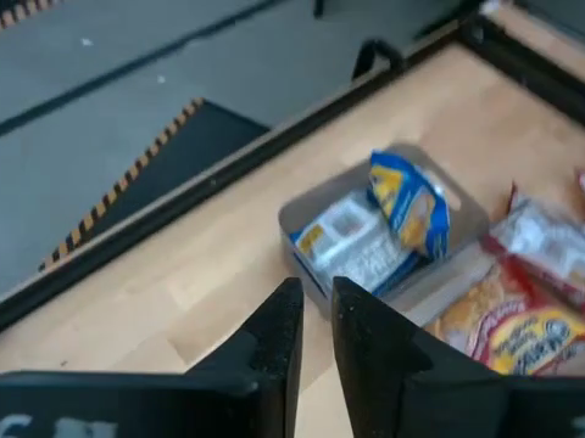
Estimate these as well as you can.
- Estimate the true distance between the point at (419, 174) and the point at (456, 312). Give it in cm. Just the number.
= 14.9
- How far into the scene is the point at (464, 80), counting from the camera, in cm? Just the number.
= 65.3
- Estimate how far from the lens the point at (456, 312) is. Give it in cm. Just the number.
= 41.5
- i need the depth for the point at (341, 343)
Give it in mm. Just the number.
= 91
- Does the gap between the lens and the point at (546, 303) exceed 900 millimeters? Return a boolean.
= False
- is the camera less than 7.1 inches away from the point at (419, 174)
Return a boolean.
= False
